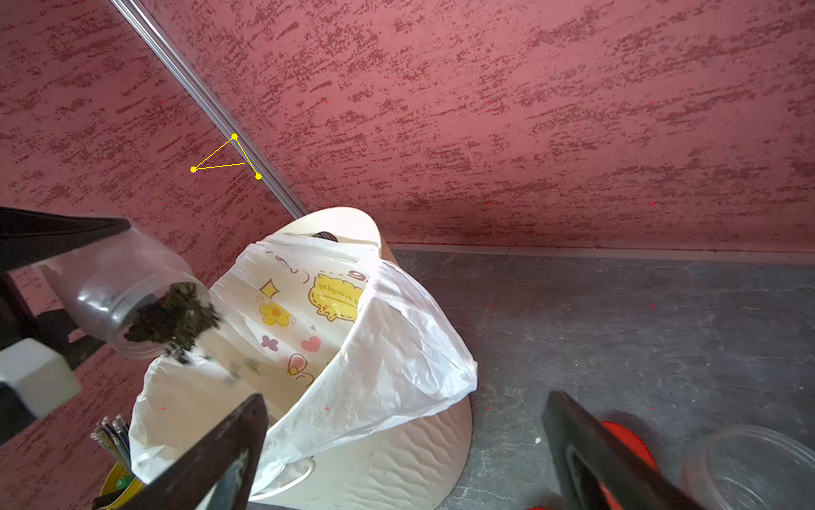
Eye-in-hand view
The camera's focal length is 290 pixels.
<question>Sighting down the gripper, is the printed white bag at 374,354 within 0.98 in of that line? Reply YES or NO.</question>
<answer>NO.</answer>
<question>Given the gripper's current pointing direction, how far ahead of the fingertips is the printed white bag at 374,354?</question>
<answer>~3.0 in.</answer>
